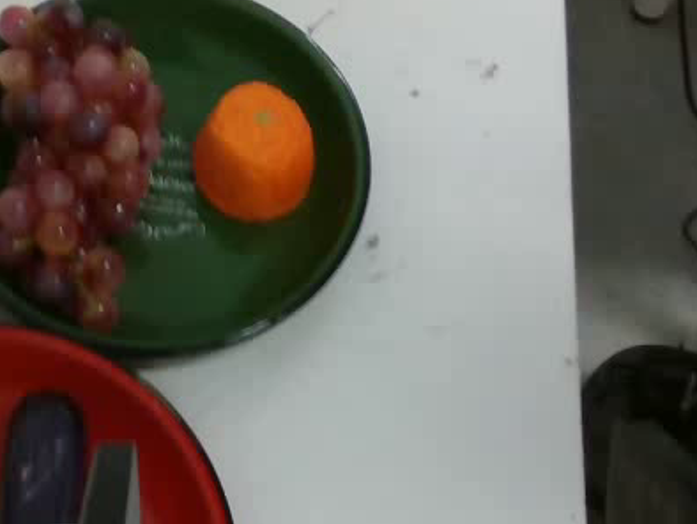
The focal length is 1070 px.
Camera directions only: what left/right, up/down and forward/back move takes the orange located at (253, 149) to the dark green plate located at (214, 278)?
Answer: Left by 0.019 m, down by 0.063 m and forward by 0.023 m
Considering the gripper fingers open to 0.029 m, is the orange located at (253, 149) too wide to fit between them?
Answer: Yes
